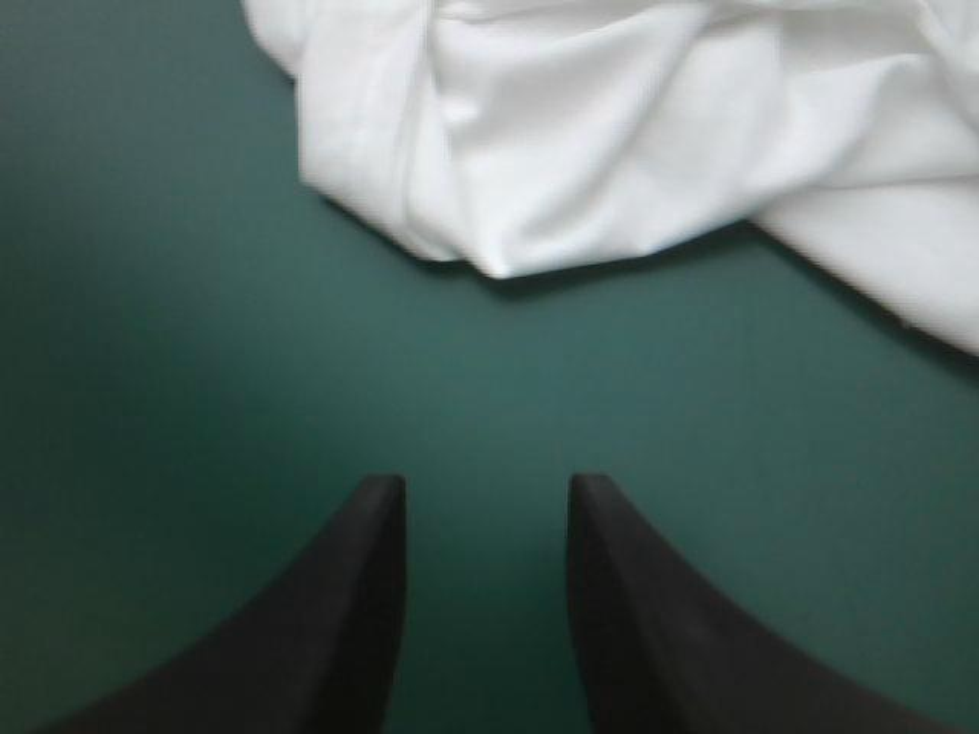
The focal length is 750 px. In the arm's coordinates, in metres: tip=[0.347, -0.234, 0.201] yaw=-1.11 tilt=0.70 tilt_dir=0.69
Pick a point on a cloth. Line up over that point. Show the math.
Cloth: at (861, 92)
Going straight down, the gripper lands at: (569, 550)
Offset right in the picture ≈ 0.107 m
Offset up in the picture ≈ 0.144 m
Picture right, in the arm's axes = (cos(yaw), sin(yaw)) = (cos(-1.11), sin(-1.11)) = (0.445, -0.896)
Picture up, in the arm's axes = (-sin(yaw), cos(yaw)) = (0.896, 0.445)
Move = offset right · picture right + offset up · picture up = 0.107 · (0.445, -0.896) + 0.144 · (0.896, 0.445) = (0.177, -0.032) m
New position = tip + move = (0.347, -0.234) + (0.177, -0.032) = (0.524, -0.266) m
Distance to move = √(0.177² + (-0.032)²) = 0.180 m
Already lined up (within 0.02 m)? 0.180 ≥ 0.02, so no
